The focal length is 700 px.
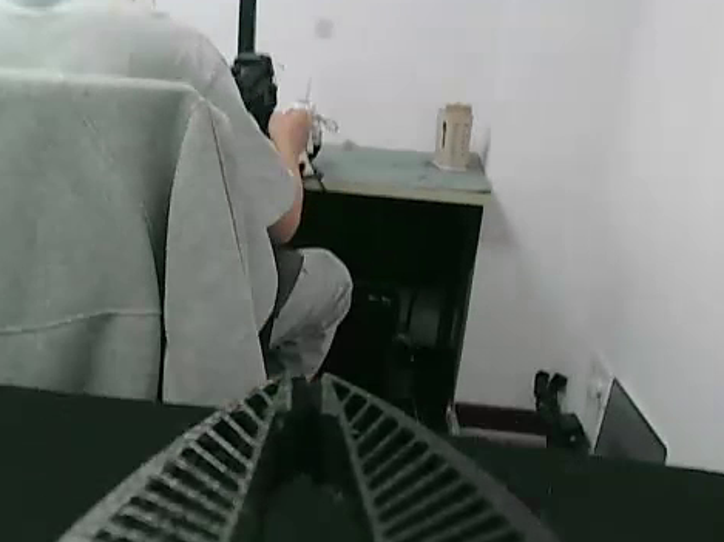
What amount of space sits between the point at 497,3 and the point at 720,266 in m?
1.32

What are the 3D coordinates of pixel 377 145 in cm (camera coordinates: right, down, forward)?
(5.4, -44.1, 246.4)

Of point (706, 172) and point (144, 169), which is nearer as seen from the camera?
point (144, 169)

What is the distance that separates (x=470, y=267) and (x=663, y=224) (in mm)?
864

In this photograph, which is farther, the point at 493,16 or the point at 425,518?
the point at 493,16

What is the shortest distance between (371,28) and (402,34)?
10.6 centimetres

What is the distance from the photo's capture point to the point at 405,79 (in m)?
2.38

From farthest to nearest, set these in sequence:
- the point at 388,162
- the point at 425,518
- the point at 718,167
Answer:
1. the point at 388,162
2. the point at 718,167
3. the point at 425,518

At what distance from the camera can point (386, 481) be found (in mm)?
98

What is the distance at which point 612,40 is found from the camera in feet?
6.03

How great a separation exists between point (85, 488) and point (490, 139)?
2029 mm

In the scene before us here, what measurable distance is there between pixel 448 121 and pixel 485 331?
2.340 ft

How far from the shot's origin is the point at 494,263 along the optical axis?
2276 mm

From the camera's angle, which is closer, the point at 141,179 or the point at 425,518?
the point at 425,518

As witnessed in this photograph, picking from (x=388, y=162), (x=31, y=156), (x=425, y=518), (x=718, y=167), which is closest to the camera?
(x=425, y=518)

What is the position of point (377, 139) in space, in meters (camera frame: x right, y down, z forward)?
(0.054, -0.463, 2.465)

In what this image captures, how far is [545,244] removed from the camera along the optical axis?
2141 millimetres

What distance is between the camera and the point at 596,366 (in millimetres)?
1799

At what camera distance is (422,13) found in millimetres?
2294

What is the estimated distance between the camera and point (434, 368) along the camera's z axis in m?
2.44

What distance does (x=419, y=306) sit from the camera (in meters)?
2.38

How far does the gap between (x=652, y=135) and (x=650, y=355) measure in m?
0.50

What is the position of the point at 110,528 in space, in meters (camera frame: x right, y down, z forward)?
(-0.031, 0.032, 0.087)
